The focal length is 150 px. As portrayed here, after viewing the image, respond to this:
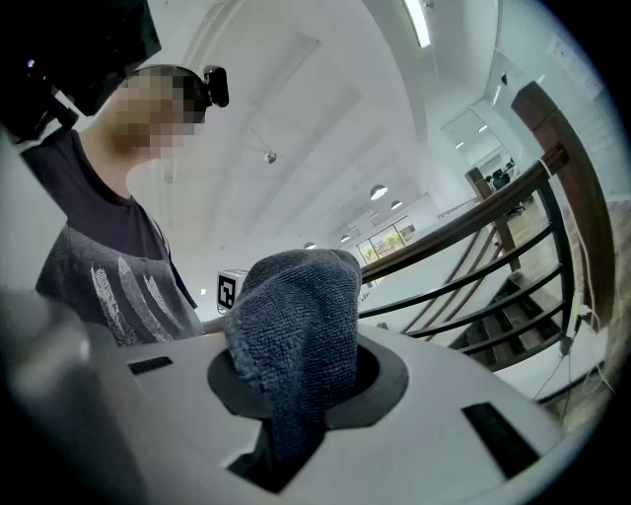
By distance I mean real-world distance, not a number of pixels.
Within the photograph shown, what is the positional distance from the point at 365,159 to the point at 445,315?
395.6cm

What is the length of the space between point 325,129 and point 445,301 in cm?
349.6

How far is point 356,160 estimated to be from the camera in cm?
356.1

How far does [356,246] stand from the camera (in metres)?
8.64

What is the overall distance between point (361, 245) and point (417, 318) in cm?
688.6

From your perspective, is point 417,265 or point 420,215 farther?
point 420,215

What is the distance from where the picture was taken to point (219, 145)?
6.225ft

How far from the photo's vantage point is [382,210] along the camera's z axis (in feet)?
21.38

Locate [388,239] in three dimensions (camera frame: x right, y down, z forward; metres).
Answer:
(3.923, -0.531, 7.355)

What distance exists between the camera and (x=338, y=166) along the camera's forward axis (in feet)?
11.67

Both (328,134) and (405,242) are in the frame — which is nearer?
(328,134)

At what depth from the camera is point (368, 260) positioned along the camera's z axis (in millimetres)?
8265

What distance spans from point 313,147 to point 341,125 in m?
0.74

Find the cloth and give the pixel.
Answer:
(295, 335)

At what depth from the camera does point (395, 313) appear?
78.05 inches

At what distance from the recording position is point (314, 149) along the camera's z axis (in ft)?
9.35

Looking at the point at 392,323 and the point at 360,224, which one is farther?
the point at 360,224

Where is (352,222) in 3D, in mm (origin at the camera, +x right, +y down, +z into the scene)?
(1805, -1274, 6878)

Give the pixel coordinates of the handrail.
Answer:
[474, 213]
